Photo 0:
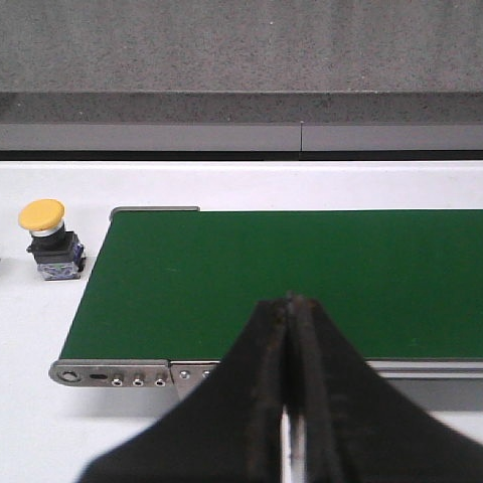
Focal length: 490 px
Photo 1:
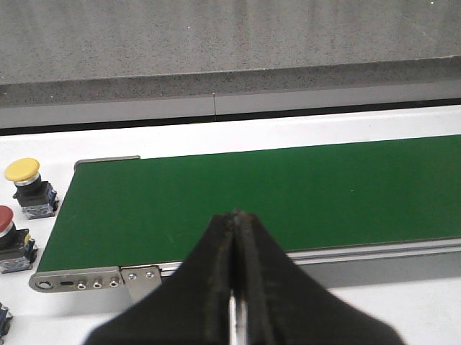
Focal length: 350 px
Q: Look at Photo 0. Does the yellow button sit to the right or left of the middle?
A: left
